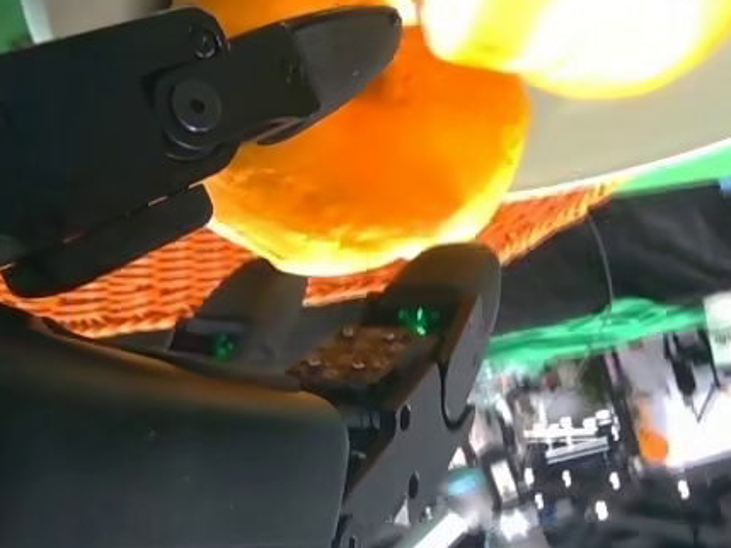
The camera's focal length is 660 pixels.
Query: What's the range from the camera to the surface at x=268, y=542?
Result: 9.5 centimeters
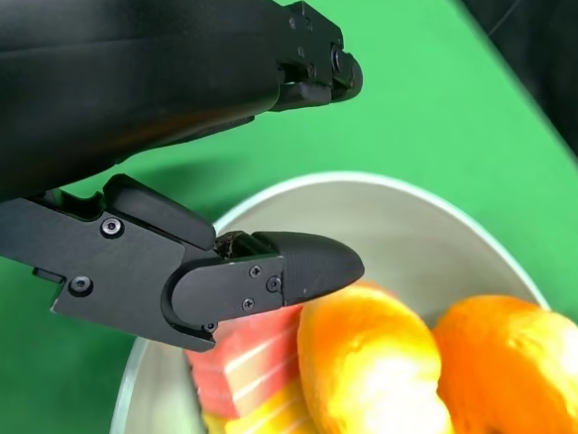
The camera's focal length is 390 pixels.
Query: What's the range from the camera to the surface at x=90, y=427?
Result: 17.7 centimeters
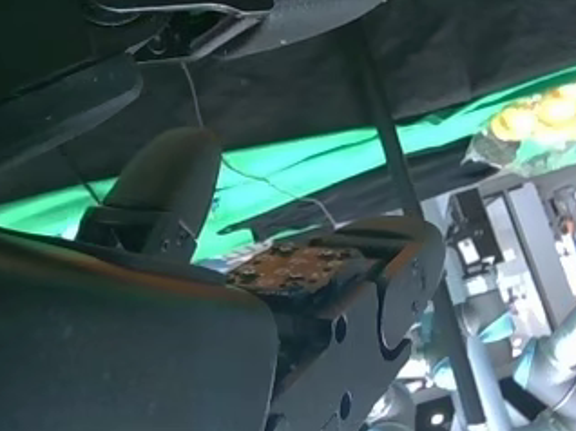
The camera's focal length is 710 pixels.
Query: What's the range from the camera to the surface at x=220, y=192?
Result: 96.2 centimeters
